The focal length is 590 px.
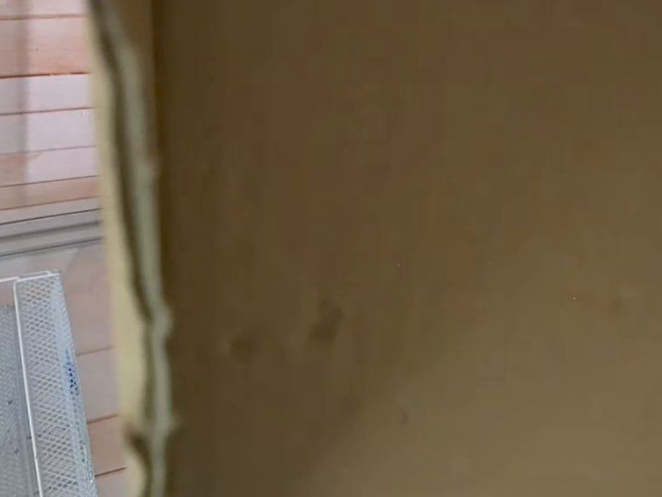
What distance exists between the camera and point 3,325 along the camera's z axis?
1.935 feet

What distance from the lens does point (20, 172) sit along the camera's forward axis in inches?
20.97

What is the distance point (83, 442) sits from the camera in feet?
1.814

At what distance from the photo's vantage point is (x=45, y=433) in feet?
1.805

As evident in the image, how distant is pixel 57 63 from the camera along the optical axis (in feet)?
1.341

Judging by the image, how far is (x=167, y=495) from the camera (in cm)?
8.5
